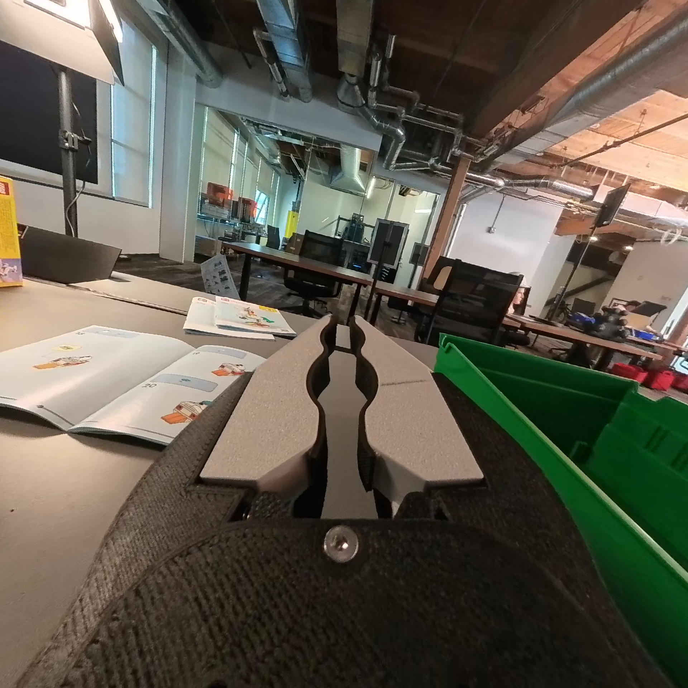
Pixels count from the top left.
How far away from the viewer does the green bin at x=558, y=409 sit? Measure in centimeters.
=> 30.6 centimeters
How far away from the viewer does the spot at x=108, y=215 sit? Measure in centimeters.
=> 380.9 centimeters
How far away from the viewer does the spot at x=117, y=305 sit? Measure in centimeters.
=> 43.4 centimeters
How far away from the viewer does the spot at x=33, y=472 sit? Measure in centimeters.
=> 16.4 centimeters
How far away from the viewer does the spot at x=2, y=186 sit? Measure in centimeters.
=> 36.6 centimeters
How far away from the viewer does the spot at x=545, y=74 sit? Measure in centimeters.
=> 276.2 centimeters
